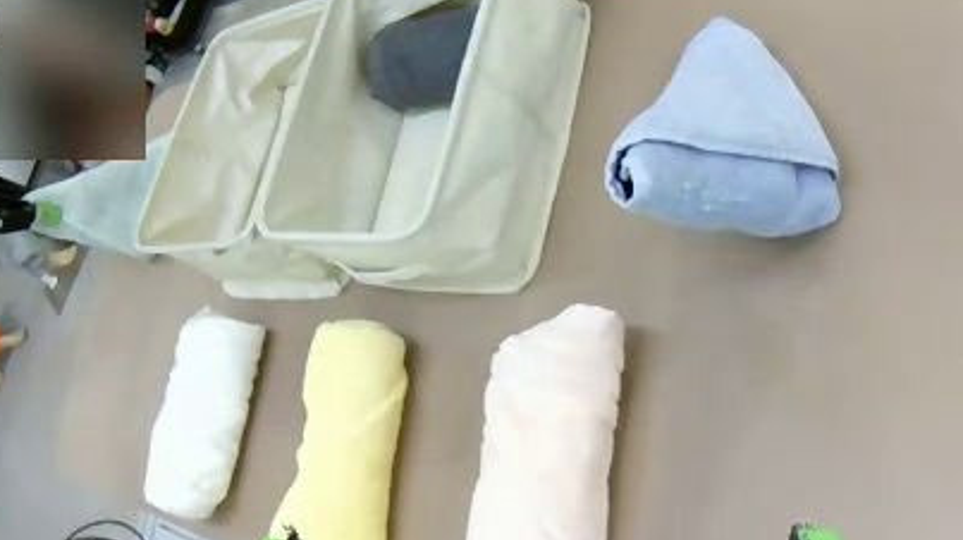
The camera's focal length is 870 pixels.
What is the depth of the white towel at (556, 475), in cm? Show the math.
Physical size ≈ 9.0 cm
Edges: (480, 465), (608, 483)
Size in the image = √((608 - 480)² + (483 - 465)²) = 129 px
Depth = focal length · physical size / size in the image = 870 · 9.0 / 129 = 60.7 cm
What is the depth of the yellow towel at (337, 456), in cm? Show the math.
Physical size ≈ 8.1 cm
Edges: (297, 452), (392, 463)
Size in the image = √((392 - 297)² + (463 - 452)²) = 96 px
Depth = focal length · physical size / size in the image = 870 · 8.1 / 96 = 73.4 cm
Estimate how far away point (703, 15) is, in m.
0.71
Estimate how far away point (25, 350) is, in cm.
335.5
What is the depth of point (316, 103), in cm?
77.8
